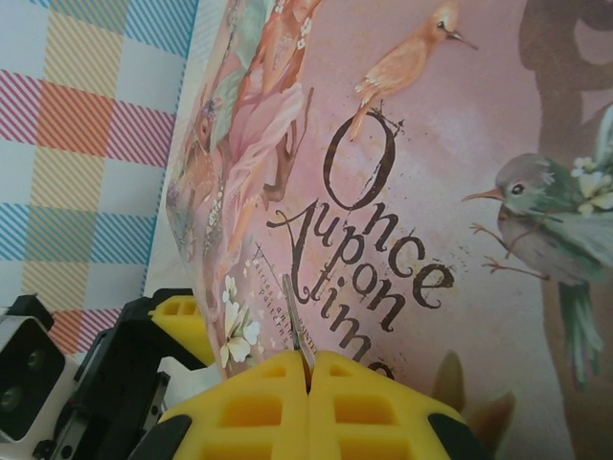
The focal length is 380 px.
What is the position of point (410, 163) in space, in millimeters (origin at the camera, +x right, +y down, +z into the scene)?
(25, -16, 87)

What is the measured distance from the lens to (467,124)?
0.077 metres

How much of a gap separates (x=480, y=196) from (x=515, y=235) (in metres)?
0.010

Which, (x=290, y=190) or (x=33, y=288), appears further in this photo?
(x=33, y=288)

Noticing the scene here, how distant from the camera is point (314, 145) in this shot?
11.3 cm

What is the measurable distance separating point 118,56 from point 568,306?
623 millimetres

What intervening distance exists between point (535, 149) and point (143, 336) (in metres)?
0.243

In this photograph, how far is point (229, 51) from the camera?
173mm

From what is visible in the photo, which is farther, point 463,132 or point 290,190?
point 290,190

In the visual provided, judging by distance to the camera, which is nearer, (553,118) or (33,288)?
(553,118)

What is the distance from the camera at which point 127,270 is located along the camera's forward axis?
65.0 cm

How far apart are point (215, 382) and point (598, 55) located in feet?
1.226

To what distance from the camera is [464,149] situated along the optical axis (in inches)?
3.04

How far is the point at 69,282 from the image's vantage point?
60.4 centimetres

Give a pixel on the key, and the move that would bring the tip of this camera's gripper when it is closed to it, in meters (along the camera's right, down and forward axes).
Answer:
(299, 334), offset (-0.002, -0.004, 0.019)

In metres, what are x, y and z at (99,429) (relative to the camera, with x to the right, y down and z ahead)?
(-0.112, 0.109, 0.206)

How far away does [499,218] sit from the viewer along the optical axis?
70mm

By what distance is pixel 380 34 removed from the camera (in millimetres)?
99
